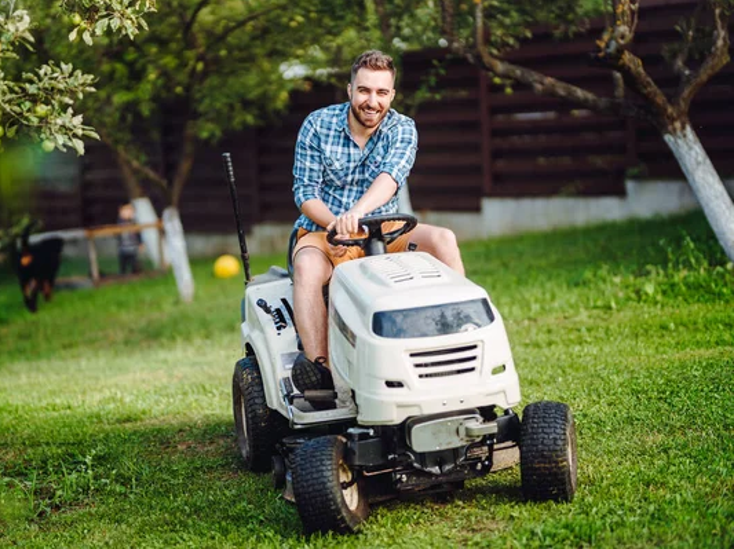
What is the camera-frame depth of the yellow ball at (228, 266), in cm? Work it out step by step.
Edges: (212, 266), (240, 266)
True size parallel to the image plane ~ 35.7 cm
Size in the image = 240 - 212 = 28 px
Focal length ~ 1110 px
Distance = focal length * true size / size in the image = 1110 * 35.7 / 28 = 1415.2 cm
